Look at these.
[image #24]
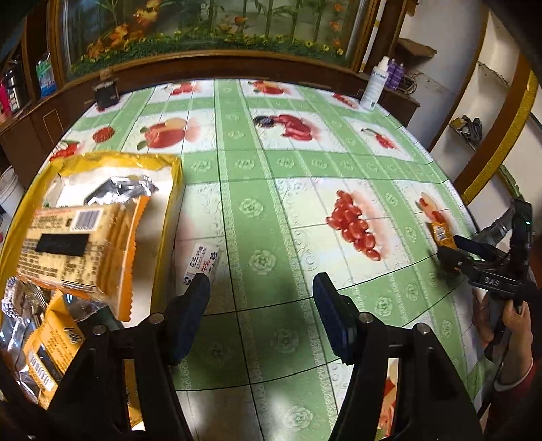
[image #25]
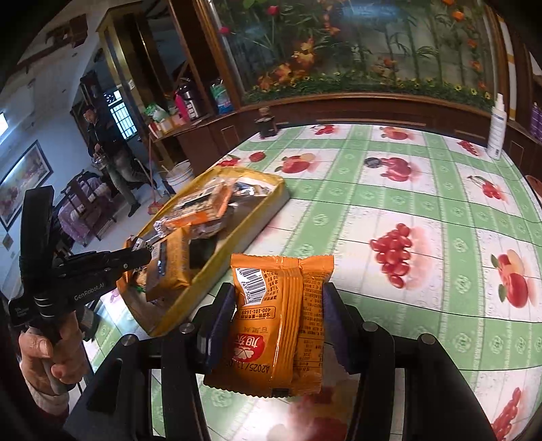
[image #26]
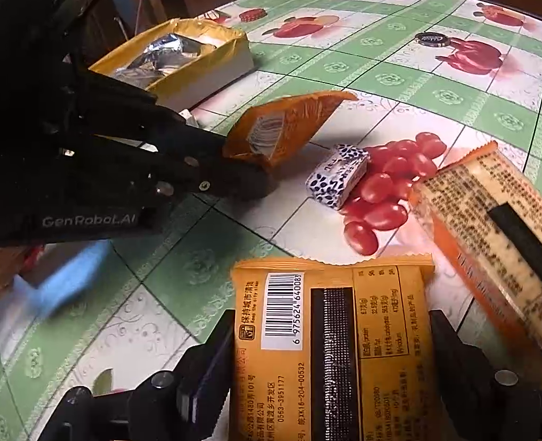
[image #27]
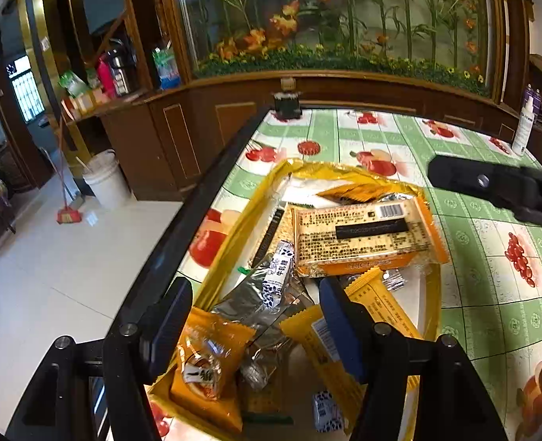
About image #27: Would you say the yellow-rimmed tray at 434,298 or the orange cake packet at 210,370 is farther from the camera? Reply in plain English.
Ranking the yellow-rimmed tray at 434,298 and the orange cake packet at 210,370 by depth, the farther comes out as the yellow-rimmed tray.

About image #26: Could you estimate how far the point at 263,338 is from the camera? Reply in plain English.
Measured from the camera, the point at 263,338 is 10.3 centimetres away.

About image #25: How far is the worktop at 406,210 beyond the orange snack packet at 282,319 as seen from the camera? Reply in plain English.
The camera's distance to the worktop at 406,210 is greater than its distance to the orange snack packet at 282,319 by 15.6 centimetres.

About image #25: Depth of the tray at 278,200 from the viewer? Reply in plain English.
From the lens, the tray at 278,200 is about 31.0 centimetres away.

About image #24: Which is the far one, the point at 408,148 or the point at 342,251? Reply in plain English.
From the camera's viewpoint, the farther of the point at 408,148 and the point at 342,251 is the point at 408,148.

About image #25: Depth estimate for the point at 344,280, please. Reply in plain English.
The z-distance from the camera to the point at 344,280 is 21.4 centimetres.

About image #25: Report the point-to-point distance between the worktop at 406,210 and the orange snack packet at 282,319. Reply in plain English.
The Euclidean distance from the worktop at 406,210 to the orange snack packet at 282,319 measures 25.2 centimetres.

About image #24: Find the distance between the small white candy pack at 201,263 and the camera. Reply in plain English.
The small white candy pack at 201,263 has a depth from the camera of 16.7 centimetres.

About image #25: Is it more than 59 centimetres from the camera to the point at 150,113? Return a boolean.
True

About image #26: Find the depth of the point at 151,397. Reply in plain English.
The scene depth at the point at 151,397 is 7.0 centimetres.

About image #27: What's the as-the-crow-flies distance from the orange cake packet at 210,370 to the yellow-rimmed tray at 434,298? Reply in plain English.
Taking depth into account, the orange cake packet at 210,370 and the yellow-rimmed tray at 434,298 are 18.2 centimetres apart.

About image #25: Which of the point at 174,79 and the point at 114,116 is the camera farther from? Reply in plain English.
Looking at the point at 174,79 and the point at 114,116, the one further back is the point at 114,116.

